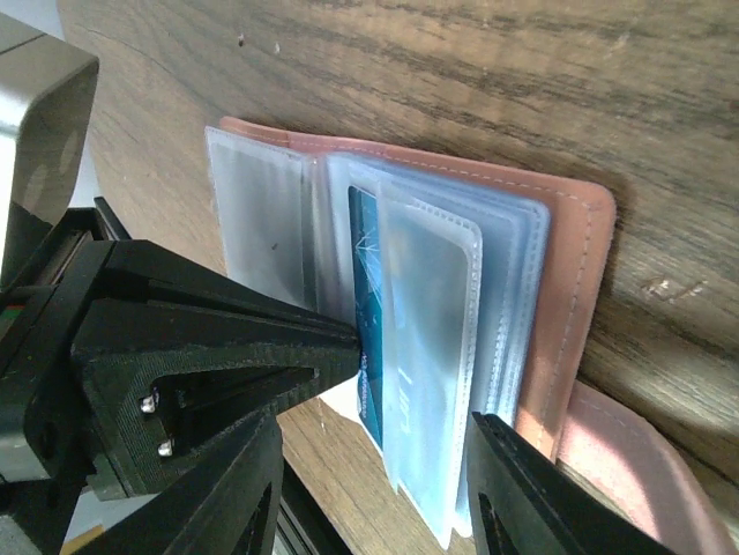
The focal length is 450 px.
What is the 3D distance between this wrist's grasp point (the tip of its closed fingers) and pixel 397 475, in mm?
55

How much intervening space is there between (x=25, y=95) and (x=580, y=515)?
106 mm

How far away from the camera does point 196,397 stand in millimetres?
152

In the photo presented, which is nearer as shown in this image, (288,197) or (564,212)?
(564,212)

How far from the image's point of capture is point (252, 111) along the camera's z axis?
17.2cm

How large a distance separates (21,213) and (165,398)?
0.213ft

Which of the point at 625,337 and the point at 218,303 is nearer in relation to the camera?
the point at 625,337

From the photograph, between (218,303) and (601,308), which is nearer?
(601,308)

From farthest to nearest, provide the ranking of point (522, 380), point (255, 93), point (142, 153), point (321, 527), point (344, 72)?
1. point (142, 153)
2. point (321, 527)
3. point (255, 93)
4. point (344, 72)
5. point (522, 380)

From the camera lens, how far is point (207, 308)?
0.135 metres

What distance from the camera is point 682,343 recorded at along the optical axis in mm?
77

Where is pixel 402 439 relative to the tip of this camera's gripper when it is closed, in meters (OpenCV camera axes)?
(0.009, 0.014, 0.038)

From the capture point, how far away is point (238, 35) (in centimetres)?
16.4

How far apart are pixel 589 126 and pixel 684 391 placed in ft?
0.163

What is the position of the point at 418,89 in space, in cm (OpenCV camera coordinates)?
(1.2, -4.4, 10.6)

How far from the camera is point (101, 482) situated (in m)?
0.130

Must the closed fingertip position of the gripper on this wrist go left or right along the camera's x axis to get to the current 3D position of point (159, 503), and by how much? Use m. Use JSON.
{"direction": "left", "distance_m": 0.029}

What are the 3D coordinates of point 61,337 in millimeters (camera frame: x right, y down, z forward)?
(-72, 14, 105)

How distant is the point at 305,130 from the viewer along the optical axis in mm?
148

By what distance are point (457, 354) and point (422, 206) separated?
0.033 meters

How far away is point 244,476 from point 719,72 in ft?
0.308

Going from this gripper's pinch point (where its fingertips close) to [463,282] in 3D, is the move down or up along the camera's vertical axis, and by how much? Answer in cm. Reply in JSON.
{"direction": "up", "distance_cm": 3.3}

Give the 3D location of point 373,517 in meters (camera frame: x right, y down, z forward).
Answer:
(0.003, 0.104, 0.194)

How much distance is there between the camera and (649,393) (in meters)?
0.084

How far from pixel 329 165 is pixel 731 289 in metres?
0.094

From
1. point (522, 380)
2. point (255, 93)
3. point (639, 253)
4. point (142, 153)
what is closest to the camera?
point (639, 253)

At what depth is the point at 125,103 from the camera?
313mm
